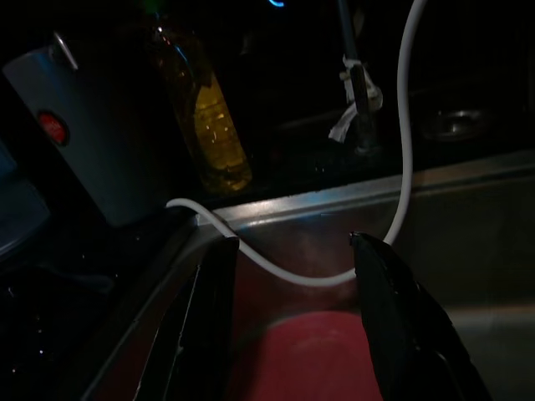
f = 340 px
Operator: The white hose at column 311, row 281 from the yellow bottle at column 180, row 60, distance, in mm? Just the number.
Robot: 312
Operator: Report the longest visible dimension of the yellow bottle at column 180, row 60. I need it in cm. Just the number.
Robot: 22.0
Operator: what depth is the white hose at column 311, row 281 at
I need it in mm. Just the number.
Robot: 409
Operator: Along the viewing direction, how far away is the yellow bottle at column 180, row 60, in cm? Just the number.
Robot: 41.0
